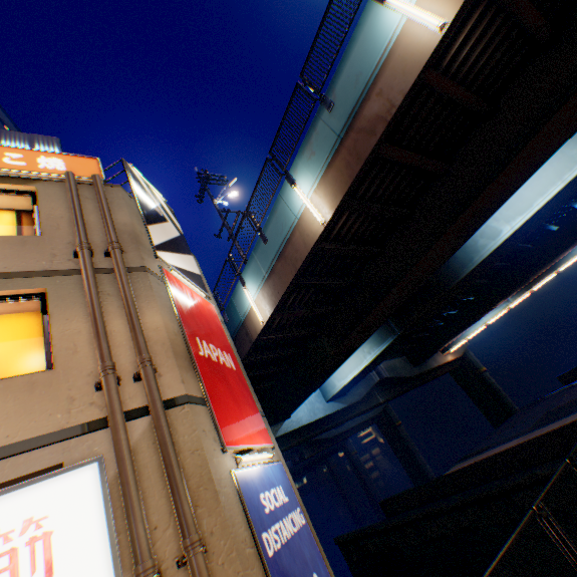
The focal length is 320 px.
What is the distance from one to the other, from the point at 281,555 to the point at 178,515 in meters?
2.22

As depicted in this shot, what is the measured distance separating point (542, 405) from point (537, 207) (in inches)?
861

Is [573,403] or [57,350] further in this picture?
[573,403]

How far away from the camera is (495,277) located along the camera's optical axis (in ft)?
79.2

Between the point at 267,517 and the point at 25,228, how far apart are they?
7585 mm

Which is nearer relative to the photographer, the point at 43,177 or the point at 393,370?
the point at 43,177

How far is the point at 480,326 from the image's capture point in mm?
30788

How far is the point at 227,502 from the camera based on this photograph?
186 inches

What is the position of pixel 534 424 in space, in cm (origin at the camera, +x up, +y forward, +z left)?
(-896, 2141, -1614)

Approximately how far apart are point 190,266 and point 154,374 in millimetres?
5306

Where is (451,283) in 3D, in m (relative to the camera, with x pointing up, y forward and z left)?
(0.25, 15.64, -7.86)

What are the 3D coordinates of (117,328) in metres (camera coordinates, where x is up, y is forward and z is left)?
(-0.71, 5.66, 3.02)

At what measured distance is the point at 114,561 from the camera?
359cm

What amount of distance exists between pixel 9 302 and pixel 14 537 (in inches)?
146

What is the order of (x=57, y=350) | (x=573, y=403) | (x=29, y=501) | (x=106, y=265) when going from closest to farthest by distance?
(x=29, y=501), (x=57, y=350), (x=106, y=265), (x=573, y=403)

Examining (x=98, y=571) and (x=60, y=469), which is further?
(x=60, y=469)

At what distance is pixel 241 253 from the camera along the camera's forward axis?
14.9 meters

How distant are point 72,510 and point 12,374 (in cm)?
258

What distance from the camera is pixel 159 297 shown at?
259 inches

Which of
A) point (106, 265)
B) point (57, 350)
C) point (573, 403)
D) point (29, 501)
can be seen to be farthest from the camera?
point (573, 403)

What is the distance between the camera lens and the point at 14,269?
558 cm

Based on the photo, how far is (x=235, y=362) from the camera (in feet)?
28.1

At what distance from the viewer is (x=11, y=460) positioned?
3.95 m
